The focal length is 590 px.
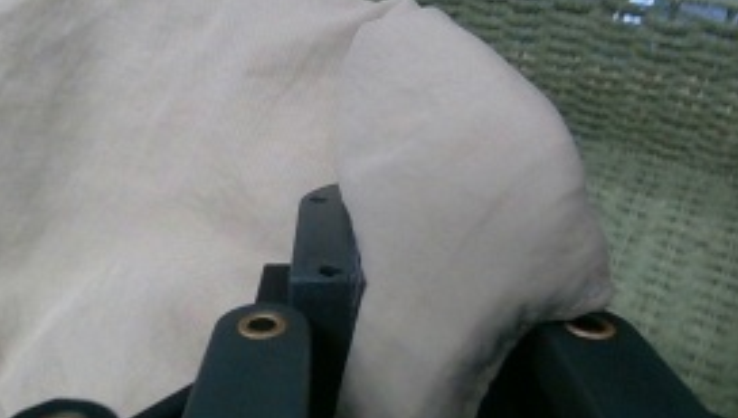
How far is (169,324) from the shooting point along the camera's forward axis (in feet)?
0.39

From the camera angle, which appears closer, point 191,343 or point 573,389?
point 573,389

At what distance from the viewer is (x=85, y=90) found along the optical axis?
0.16 meters

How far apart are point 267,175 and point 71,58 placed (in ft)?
0.23

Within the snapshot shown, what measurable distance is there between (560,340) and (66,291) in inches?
4.85

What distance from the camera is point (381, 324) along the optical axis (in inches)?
3.08

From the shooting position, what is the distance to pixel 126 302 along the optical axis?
12.9cm

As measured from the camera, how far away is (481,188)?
0.08 metres

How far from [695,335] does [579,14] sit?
0.631 feet

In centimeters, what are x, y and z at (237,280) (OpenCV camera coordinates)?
(-2.8, 1.5, 12.5)

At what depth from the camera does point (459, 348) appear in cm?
7.3

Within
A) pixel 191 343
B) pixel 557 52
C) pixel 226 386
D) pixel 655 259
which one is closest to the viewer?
pixel 226 386

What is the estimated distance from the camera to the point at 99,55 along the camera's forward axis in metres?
0.16

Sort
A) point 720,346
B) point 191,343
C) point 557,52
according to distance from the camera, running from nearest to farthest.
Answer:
1. point 191,343
2. point 720,346
3. point 557,52

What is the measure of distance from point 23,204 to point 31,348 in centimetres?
4.6

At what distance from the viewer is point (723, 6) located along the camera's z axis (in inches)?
12.48

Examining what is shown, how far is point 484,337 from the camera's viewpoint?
0.239 ft

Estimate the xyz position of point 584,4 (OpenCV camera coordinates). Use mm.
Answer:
(126, -121, 354)

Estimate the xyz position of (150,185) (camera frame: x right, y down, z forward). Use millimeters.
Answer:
(-58, -6, 154)

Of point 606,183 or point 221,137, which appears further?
point 606,183

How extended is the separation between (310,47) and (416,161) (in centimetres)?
6.8

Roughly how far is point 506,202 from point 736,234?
337mm

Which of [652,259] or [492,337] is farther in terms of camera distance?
[652,259]
